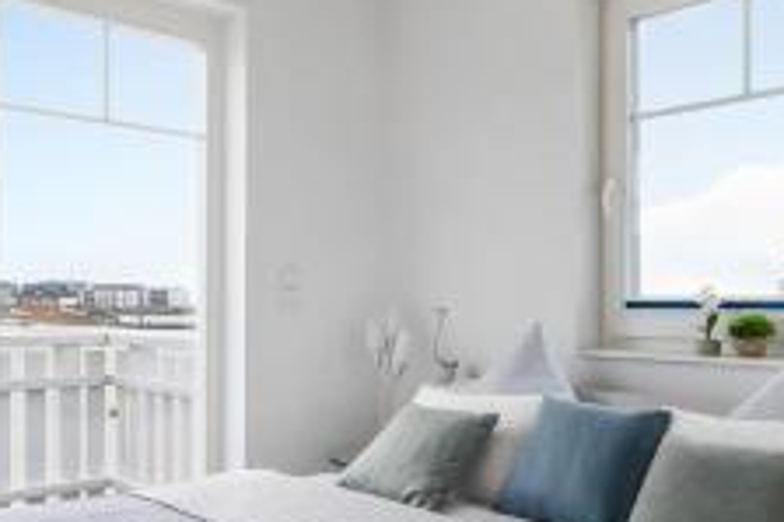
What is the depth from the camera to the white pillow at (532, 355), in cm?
293.4
